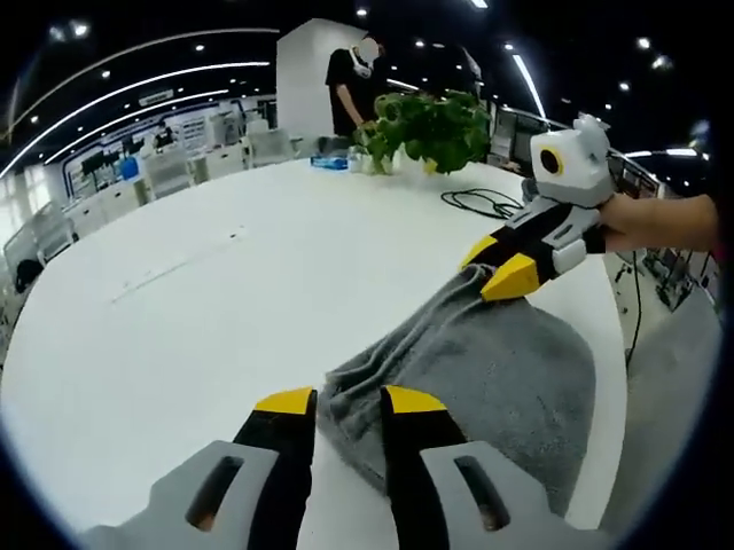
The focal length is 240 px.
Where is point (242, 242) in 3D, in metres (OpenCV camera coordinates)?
(-0.182, -0.056, 0.344)

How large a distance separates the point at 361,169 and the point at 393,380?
2.365 feet

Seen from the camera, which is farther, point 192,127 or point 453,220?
point 192,127

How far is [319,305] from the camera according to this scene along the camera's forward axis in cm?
24.0

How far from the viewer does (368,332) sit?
0.21m

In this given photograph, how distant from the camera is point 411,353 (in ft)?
0.51

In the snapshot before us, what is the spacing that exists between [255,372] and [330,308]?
0.10 metres

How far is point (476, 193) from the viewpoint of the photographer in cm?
64.8

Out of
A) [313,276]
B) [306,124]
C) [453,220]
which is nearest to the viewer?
[313,276]

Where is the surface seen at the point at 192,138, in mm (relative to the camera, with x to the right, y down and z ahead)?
(-3853, -3231, 3883)

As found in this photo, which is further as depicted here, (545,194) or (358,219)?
(358,219)

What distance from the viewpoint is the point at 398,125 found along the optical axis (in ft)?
1.73

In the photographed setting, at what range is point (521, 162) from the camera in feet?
15.91

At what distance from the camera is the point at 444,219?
0.45 metres

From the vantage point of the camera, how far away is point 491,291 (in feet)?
0.55

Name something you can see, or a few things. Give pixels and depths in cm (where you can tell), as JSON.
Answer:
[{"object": "black cable", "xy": [481, 202]}, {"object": "grey towel", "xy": [504, 366], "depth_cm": 13.0}, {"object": "white table", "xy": [229, 287], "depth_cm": 25.6}, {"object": "leafy green plant", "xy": [431, 127], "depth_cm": 50.4}]

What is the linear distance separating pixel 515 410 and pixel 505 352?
0.140ft

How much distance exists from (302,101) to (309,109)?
8.44 inches
